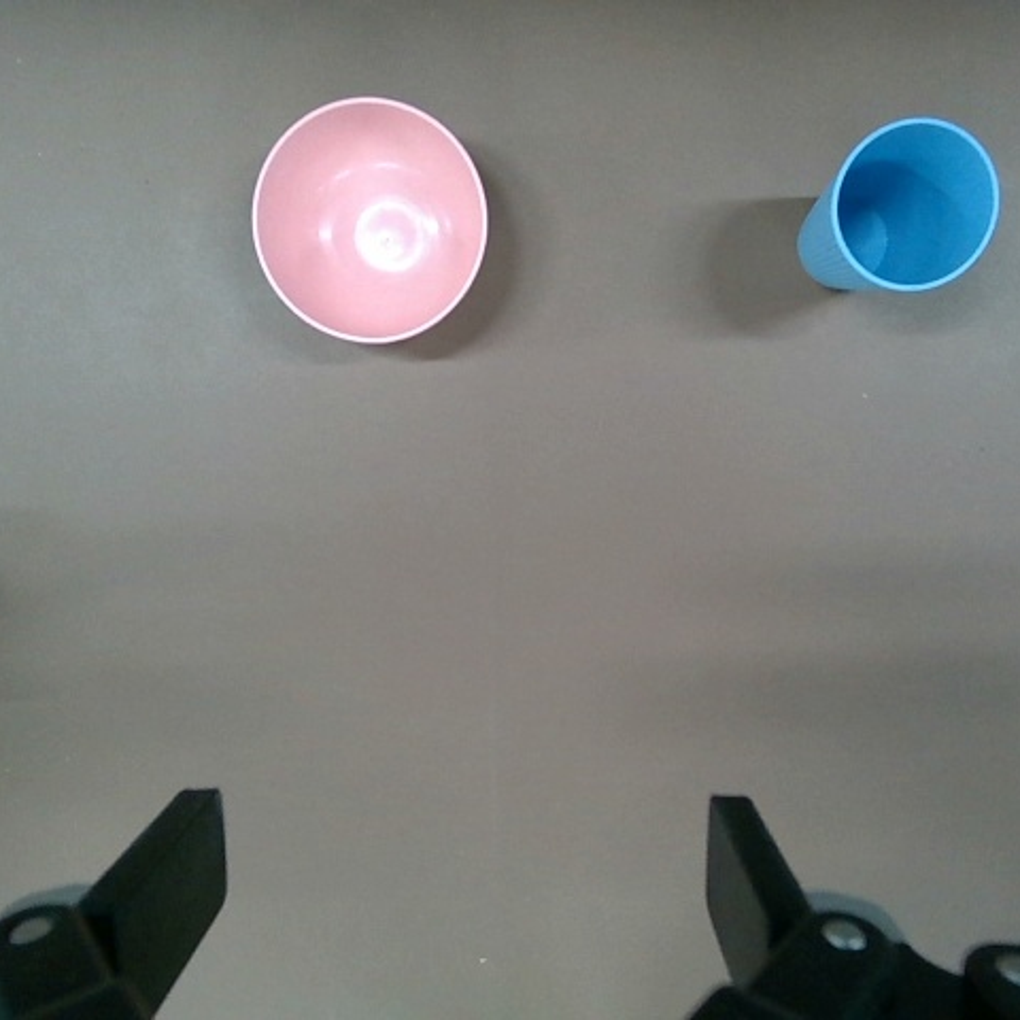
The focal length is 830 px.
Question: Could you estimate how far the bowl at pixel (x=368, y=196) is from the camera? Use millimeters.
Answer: Its depth is about 503 mm.

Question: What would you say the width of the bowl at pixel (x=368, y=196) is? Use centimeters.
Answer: Just about 13.6 cm.

